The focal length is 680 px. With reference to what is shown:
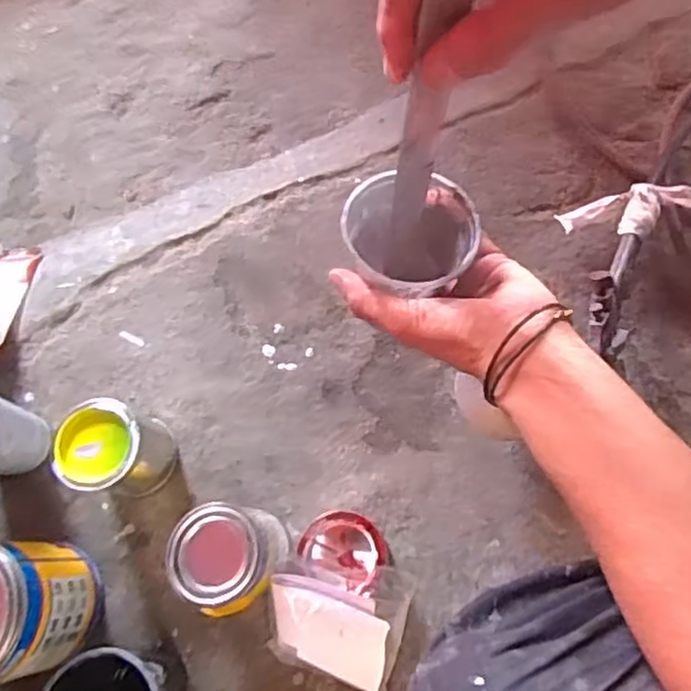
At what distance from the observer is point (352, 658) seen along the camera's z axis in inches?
24.39

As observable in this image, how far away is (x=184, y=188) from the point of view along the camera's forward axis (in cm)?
83.9

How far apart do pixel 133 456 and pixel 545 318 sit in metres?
0.382

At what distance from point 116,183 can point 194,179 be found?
0.100 metres

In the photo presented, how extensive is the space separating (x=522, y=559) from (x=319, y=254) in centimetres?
36.6

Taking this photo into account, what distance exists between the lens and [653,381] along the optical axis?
67.7 centimetres

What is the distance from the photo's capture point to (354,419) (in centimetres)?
69.5

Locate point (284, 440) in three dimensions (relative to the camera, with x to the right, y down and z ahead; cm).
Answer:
(-5.8, 8.8, 70.3)

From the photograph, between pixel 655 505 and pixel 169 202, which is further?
pixel 169 202

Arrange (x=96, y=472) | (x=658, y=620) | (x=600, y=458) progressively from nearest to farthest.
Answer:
(x=658, y=620) < (x=600, y=458) < (x=96, y=472)

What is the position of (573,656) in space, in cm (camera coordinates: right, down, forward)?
(10.9, 14.4, 33.8)

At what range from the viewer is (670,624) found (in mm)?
296

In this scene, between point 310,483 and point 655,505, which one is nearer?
point 655,505

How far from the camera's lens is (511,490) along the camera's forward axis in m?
0.668

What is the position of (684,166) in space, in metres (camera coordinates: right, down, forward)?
(0.390, -0.209, 0.737)

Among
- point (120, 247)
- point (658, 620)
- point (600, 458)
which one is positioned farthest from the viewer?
point (120, 247)

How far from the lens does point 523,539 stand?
2.148ft

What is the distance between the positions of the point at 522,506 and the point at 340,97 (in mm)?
544

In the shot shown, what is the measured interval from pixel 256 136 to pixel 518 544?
563 mm

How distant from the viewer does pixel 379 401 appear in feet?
2.290

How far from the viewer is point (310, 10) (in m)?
0.897

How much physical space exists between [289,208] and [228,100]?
0.217 metres

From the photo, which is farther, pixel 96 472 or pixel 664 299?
pixel 664 299
